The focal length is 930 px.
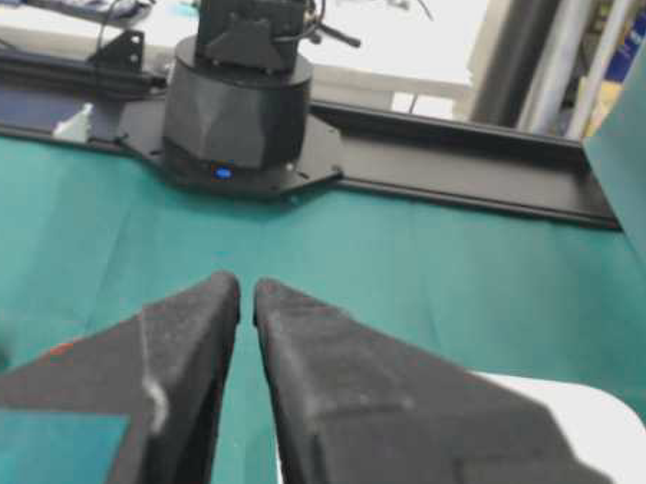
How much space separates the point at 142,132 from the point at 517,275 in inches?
13.61

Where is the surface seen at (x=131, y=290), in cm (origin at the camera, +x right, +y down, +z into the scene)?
(-13.3, 3.4, 64.2)

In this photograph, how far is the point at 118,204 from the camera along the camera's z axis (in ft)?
2.429

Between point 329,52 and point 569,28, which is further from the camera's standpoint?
point 569,28

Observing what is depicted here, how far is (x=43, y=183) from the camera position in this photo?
74.6 centimetres

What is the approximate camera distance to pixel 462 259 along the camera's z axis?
30.53 inches

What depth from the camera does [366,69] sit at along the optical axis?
126.7cm

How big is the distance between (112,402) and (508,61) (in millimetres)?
2556

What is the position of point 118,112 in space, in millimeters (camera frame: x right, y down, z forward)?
(-195, -124, 886)

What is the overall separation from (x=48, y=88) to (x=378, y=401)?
87.6 centimetres

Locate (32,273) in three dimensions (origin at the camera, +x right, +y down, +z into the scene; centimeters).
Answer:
(-20.1, 2.2, 63.5)

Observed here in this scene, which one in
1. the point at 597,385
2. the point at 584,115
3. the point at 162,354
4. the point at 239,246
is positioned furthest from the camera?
the point at 584,115

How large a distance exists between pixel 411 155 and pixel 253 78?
21.8 cm

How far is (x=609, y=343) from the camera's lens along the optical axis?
708 millimetres

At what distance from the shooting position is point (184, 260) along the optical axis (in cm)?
68.9

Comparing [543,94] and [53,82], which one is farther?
[543,94]

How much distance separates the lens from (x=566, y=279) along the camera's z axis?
0.781m

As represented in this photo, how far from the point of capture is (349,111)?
3.168ft

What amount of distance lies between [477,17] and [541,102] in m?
0.443

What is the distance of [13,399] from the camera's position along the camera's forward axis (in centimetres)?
9.4

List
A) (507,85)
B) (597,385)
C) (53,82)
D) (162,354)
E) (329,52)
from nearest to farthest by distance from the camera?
1. (162,354)
2. (597,385)
3. (53,82)
4. (329,52)
5. (507,85)

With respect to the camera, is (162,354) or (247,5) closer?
(162,354)

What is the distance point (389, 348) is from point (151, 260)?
581 millimetres
